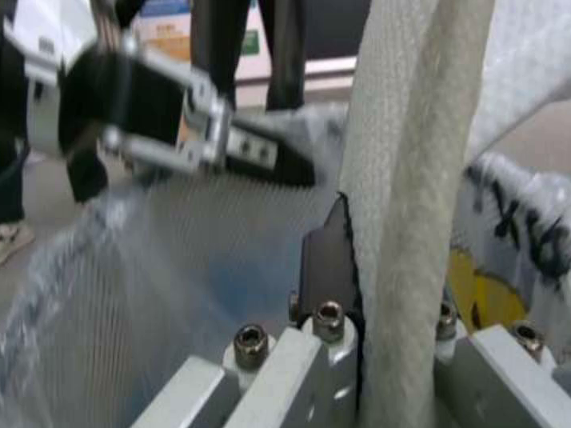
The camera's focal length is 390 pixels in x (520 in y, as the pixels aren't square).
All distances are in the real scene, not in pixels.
A straight line from pixel (247, 235) to pixel (96, 85) would be 9 cm long.
From the look of it, pixel (247, 235) is 21 cm from the camera.
The distance between the lens and pixel (90, 246) is 17 cm.
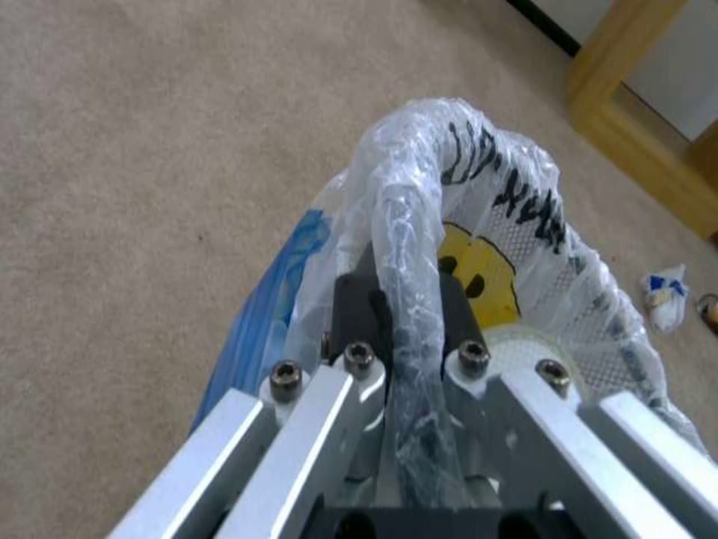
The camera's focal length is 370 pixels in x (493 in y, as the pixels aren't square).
A straight line from pixel (171, 184) to pixel (378, 225) would be 44 cm long.
From the look of it, pixel (171, 184) is 47 cm from the camera.
The distance between the lens and pixel (416, 132) is 13 cm.
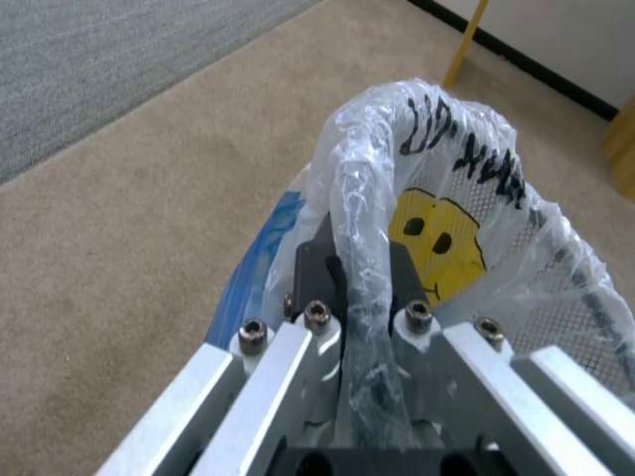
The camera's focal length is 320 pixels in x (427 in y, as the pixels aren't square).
A straight line from pixel (616, 41) to pixel (311, 69) would be 138 cm long.
From the look of it, pixel (616, 41) is 135 cm from the camera.
The distance between the lens and pixel (311, 69) is 93 cm.
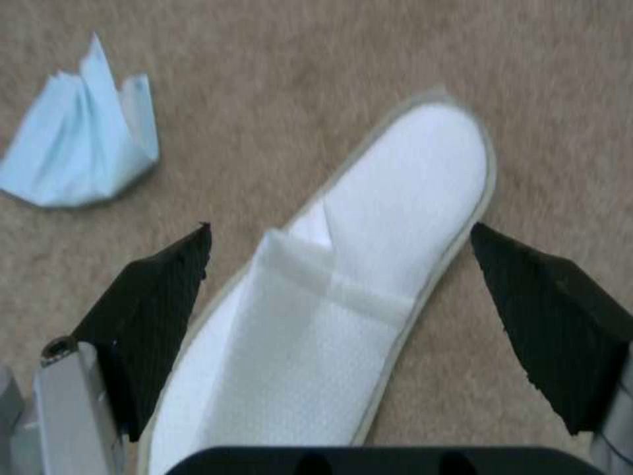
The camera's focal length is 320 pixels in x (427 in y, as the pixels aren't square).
A straight line from pixel (148, 368) to pixel (129, 192) would be 17 cm long.
From the look of it, pixel (148, 368) is 8 cm from the camera.
The distance between the lens and pixel (190, 288) is 10 cm.
